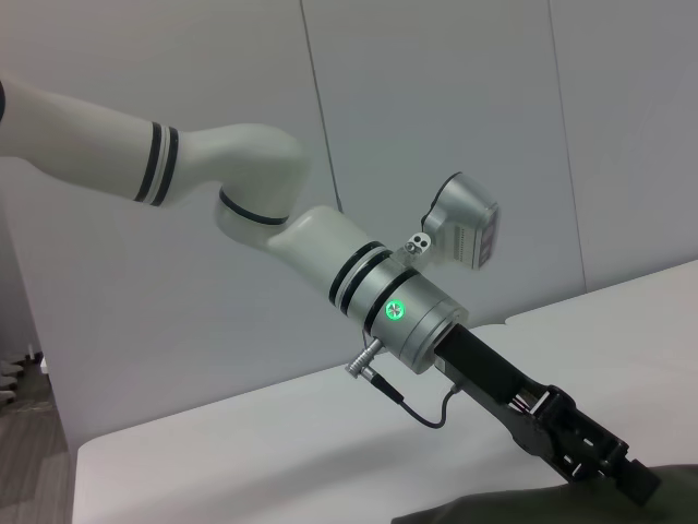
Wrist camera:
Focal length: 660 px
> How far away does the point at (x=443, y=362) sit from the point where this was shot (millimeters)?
488mm.
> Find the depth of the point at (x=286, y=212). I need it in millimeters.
539mm.
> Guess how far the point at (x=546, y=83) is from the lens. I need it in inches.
39.6in.
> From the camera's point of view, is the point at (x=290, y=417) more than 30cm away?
Yes.
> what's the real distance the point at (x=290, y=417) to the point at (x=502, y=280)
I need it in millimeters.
421mm.
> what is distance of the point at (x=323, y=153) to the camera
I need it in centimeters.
89.1cm.
